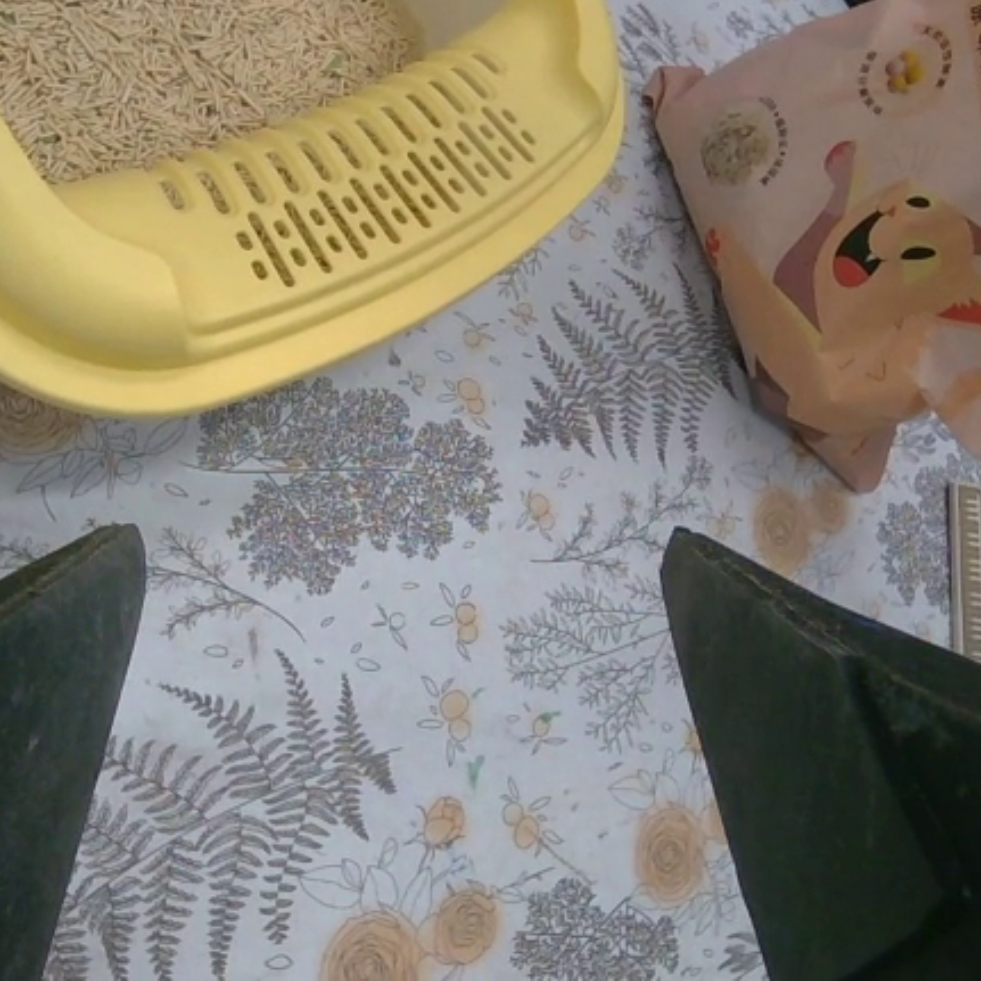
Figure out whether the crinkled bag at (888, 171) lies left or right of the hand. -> For alignment with the crinkled bag at (888, 171), the direction of travel is right.
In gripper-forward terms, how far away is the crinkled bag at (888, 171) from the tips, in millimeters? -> The fingertips would draw even with the crinkled bag at (888, 171) after a forward move of 249 mm.
